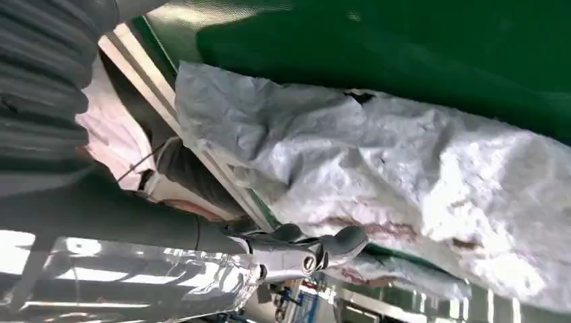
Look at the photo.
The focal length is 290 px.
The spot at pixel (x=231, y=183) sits 40.1 cm from the camera.
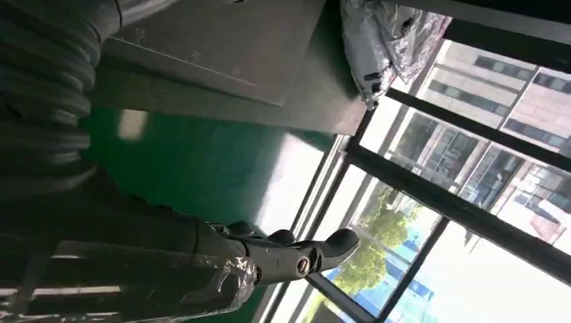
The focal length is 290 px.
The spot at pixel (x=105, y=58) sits 20.3 cm from the camera.
